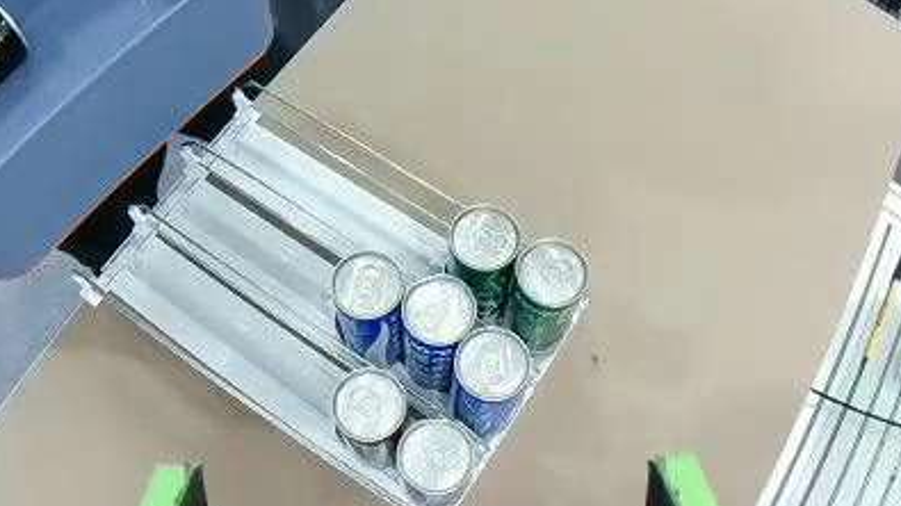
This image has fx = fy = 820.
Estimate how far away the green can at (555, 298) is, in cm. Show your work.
True size ≈ 4.8 cm
Opposite edges: (513, 292), (580, 302)
Apparent size = √((580 − 513)² + (302 − 292)²) = 68 px
Distance from the camera = focal length × true size / apparent size = 820 × 4.8 / 68 = 57.9 cm
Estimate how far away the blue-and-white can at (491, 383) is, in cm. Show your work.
True size ≈ 4.7 cm
Opposite edges: (455, 380), (526, 386)
Apparent size = √((526 − 455)² + (386 − 380)²) = 71 px
Distance from the camera = focal length × true size / apparent size = 820 × 4.7 / 71 = 54.3 cm
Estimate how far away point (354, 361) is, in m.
0.68
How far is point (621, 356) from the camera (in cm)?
69.1
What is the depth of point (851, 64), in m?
0.84
